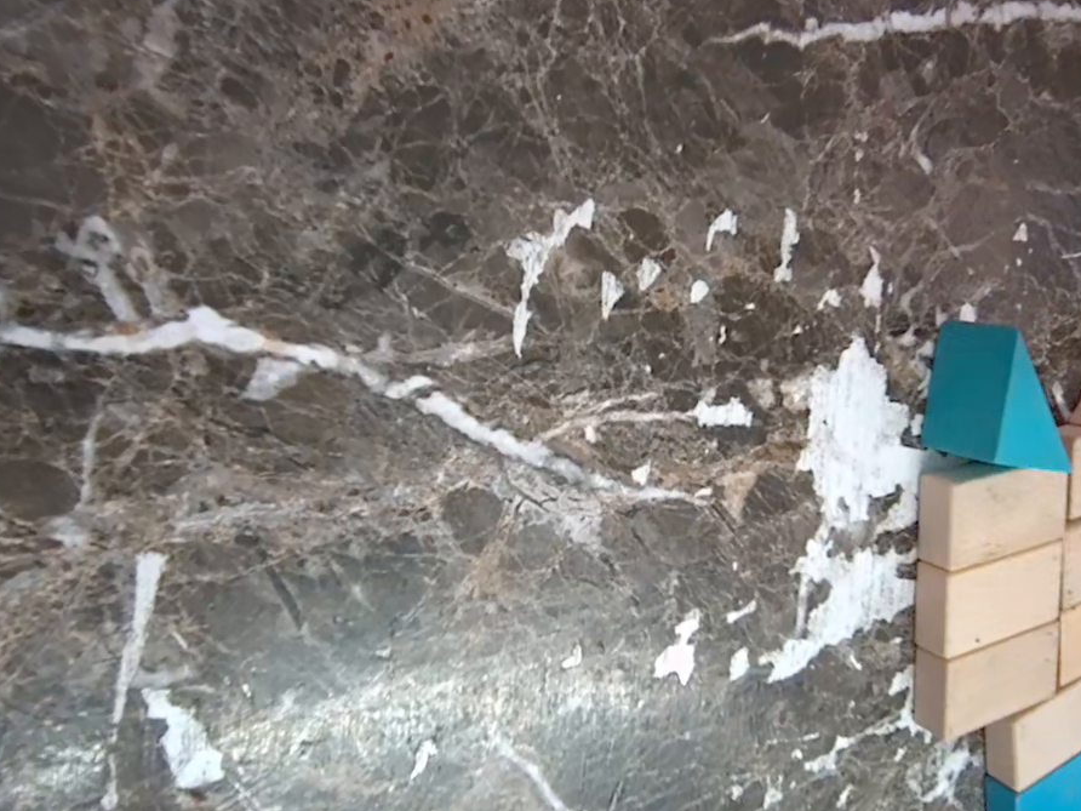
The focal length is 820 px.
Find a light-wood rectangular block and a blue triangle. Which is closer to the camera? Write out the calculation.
Light-wood rectangular block: pixel (1030, 744), depth ≈ 30.7 cm
Blue triangle: pixel (989, 421), depth ≈ 26.4 cm
Comparison: 26.4 < 30.7
Answer: blue triangle
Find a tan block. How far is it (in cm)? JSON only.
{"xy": [973, 607], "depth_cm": 28.2}
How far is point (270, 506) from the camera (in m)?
0.190
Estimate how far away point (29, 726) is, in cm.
17.5
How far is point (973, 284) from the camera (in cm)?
28.1
